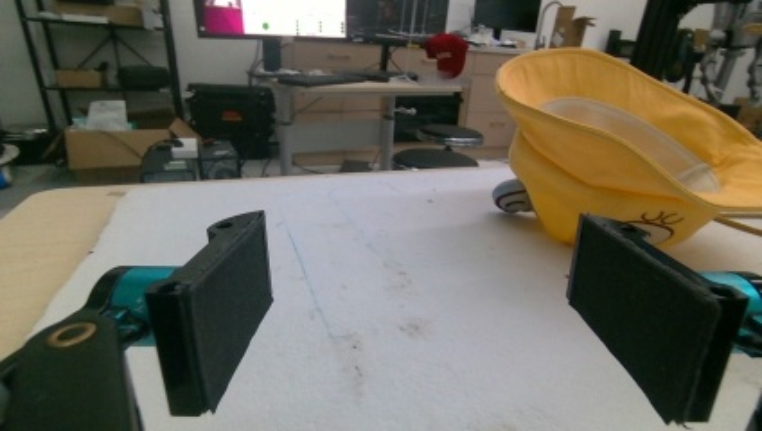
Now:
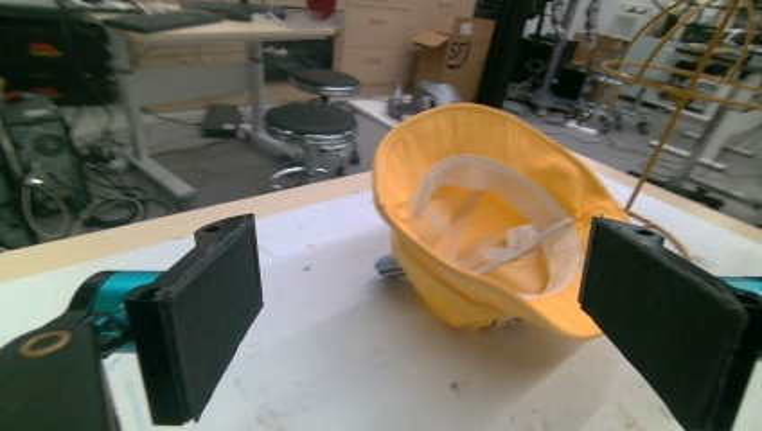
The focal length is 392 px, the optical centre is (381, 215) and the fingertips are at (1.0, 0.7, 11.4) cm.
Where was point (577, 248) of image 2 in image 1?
[716, 187]
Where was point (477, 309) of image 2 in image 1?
[591, 197]
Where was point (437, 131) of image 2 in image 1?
[556, 70]
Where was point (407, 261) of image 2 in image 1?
[524, 160]
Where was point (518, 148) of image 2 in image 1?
[642, 98]
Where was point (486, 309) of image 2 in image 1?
[603, 193]
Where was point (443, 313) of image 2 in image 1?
[555, 229]
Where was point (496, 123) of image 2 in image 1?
[617, 72]
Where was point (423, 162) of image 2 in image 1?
[541, 93]
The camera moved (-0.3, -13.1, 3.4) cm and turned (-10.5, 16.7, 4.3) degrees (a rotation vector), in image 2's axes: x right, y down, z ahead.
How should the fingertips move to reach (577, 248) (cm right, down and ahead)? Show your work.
In image 1: (716, 187)
Lens distortion: small
Corrected for the turn = (716, 187) rotated by (10.5, -16.7, -4.3) degrees = (556, 106)
Shift in y = 106 − 248 = -142 px
Pixels from centre = 106 − 215 = -109 px
Depth = (focal length × move down − pixels from centre × move ahead) ÷ shift = (392 × (-13.1) − (-109) × 3.4) ÷ (-142) = (-5135.2 − (-370.6)) ÷ (-142) = -4764.6 ÷ (-142) = 33.6 cm
Right of the camera ≈ 17.0 cm
Down from the camera ≈ 2.9 cm
Offset = (right, down, depth) − fingertips = (17.0, 2.9, 33.6) − (1.0, 0.7, 11.4) = (16.0, 2.2, 22.2) cm
Is that point where the fingertips would close? no
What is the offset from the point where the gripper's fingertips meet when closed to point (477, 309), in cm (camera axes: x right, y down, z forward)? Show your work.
In image 1: (591, 197)
Lens distortion: small
Corrected for the turn = (591, 197) rotated by (10.5, -16.7, -4.3) degrees = (460, 118)
Shift in y = 118 − 309 = -191 px
Pixels from centre = 118 − 215 = -97 px
Depth = (focal length × move down − pixels from centre × move ahead) ÷ shift = (392 × (-13.1) − (-97) × 3.4) ÷ (-191) = (-5135.2 − (-329.8)) ÷ (-191) = -4805.4 ÷ (-191) = 25.2 cm
Right of the camera = (x − centre x) × depth ÷ focal length = (477 − 381) × 25.2 ÷ 392 = 6.2 cm
Down from the camera = (y − centre y) × depth ÷ focal length = (309 − 215) × 25.2 ÷ 392 = 6.0 cm
Offset = (right, down, depth) − fingertips = (6.2, 6.0, 25.2) − (1.0, 0.7, 11.4) = (5.2, 5.3, 13.8) cm
Is that point where the fingertips would close? no
